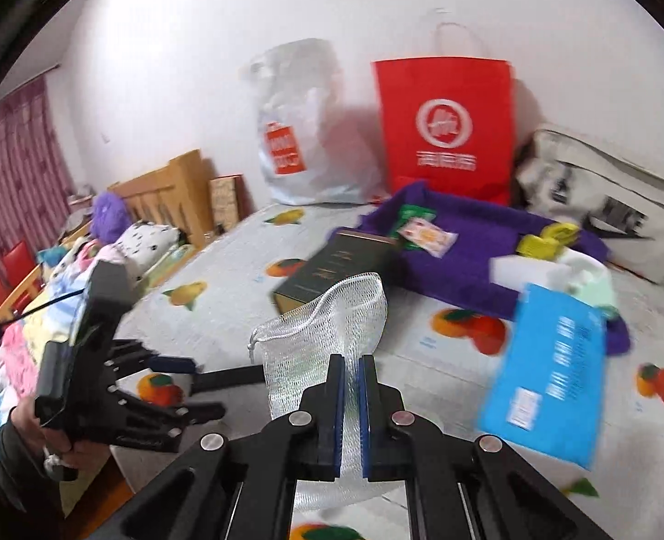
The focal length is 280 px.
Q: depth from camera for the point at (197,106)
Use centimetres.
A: 79.5
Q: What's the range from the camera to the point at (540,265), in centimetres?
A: 22.3
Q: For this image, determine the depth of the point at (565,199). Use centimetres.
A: 30.6
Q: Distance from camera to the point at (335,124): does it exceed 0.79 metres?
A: No.
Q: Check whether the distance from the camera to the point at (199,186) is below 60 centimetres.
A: No.
